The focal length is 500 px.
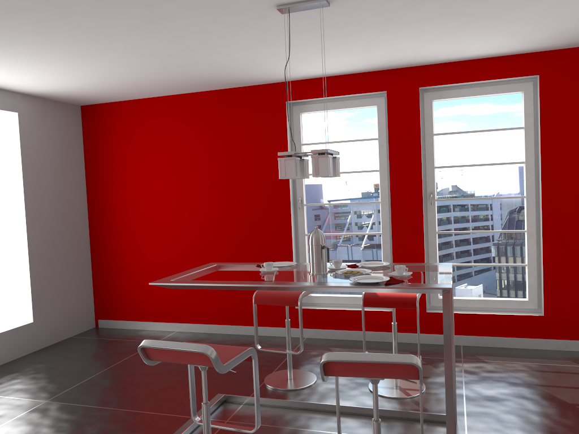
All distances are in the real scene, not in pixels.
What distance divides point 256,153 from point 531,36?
2.67m

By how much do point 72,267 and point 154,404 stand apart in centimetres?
258

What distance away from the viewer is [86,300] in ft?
19.0

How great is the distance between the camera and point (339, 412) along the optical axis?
240 cm

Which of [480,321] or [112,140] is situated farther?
[112,140]

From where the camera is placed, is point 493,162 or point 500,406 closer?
point 500,406

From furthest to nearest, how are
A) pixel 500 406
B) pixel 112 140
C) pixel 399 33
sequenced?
pixel 112 140 > pixel 399 33 > pixel 500 406

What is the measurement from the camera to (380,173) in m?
4.90

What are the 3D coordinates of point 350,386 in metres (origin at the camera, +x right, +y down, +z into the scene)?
(0.46, 1.29, 3.80)

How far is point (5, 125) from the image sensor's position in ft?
16.5

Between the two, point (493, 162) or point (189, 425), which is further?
point (493, 162)

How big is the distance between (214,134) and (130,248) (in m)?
1.66

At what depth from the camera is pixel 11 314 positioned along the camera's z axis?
5154mm

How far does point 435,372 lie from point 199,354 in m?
2.48

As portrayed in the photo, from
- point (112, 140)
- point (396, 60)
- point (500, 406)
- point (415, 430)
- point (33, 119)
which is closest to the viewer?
point (415, 430)

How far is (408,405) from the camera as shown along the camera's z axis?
135 inches

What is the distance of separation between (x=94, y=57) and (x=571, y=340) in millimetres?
4610

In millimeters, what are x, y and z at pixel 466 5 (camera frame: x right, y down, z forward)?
(1095, -1312, 3106)

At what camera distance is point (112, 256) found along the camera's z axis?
228 inches

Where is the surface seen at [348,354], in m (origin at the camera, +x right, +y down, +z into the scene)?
(0.23, 0.54, 1.97)

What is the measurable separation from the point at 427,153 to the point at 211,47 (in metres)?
2.25

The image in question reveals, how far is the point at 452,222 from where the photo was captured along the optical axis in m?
4.74

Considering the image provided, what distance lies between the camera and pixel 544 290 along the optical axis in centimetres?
442
